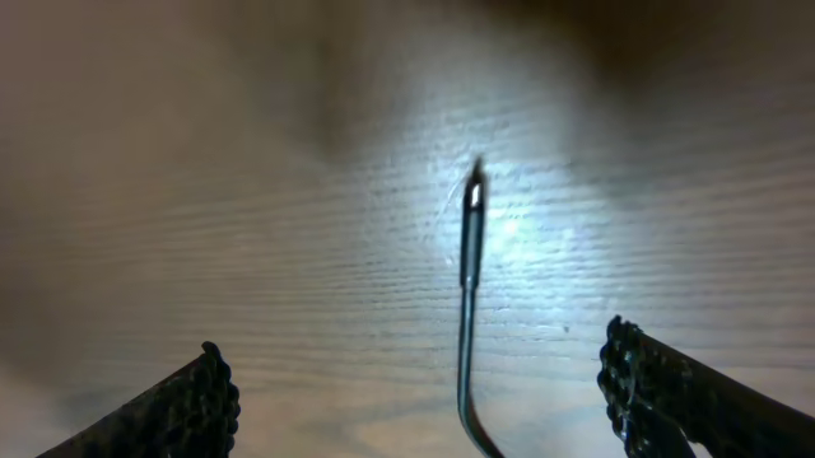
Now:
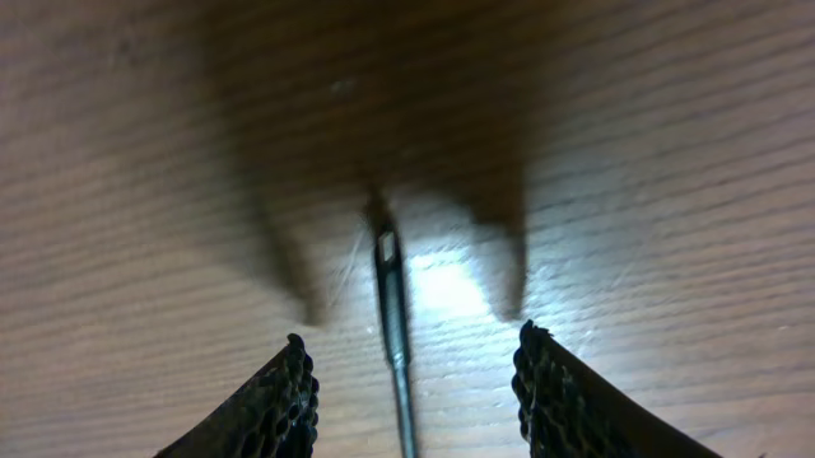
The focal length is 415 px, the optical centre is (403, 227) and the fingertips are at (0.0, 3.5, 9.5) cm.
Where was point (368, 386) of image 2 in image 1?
[439, 308]
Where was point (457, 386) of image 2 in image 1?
[508, 318]
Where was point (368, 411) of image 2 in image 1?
[436, 330]
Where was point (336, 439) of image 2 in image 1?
[408, 350]
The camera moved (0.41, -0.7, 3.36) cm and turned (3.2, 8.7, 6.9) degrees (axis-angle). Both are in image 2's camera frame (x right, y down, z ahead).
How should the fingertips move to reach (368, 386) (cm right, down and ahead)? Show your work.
In image 1: (439, 308)
Lens distortion: small
Corrected for the turn = (439, 308) rotated by (-3.2, -8.7, -6.9) degrees = (387, 331)
Disparity in y = 331 − 386 = -55 px
Pixels from centre = 331 − 227 = 104 px
Depth = (focal length × move down − pixels from centre × move ahead) / disparity = (415 × (-0.7) − 104 × 3.36) / (-55) = (-290.5 − 349.44) / (-55) = -639.94 / (-55) = 11.6 cm
Right of the camera = (x − centre x) × depth / focal length = (368 − 403) × 11.6 / 415 = -1.0 cm
Down from the camera = (y − centre y) × depth / focal length = (386 − 227) × 11.6 / 415 = 4.4 cm
From the fingertips = (right, down, depth) − fingertips = (-1.0, 4.4, 11.6) − (0.0, 3.5, 9.5) = (-1.0, 0.9, 2.1) cm
Would closing now pinch that exact spot? no
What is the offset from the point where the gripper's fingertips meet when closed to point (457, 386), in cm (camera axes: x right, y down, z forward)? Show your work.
In image 1: (508, 318)
Lens distortion: small
Corrected for the turn = (508, 318) rotated by (-3.2, -8.7, -6.9) degrees = (455, 330)
Disparity in y = 330 − 386 = -56 px
Pixels from centre = 330 − 227 = 103 px
Depth = (focal length × move down − pixels from centre × move ahead) / disparity = (415 × (-0.7) − 103 × 3.36) / (-56) = (-290.5 − 346.08) / (-56) = -636.58 / (-56) = 11.4 cm
Right of the camera = (x − centre x) × depth / focal length = (457 − 403) × 11.4 / 415 = 1.5 cm
Down from the camera = (y − centre y) × depth / focal length = (386 − 227) × 11.4 / 415 = 4.4 cm
From the fingertips = (right, down, depth) − fingertips = (1.5, 4.4, 11.4) − (0.0, 3.5, 9.5) = (1.5, 0.9, 1.9) cm
Would closing now pinch that exact spot? maybe
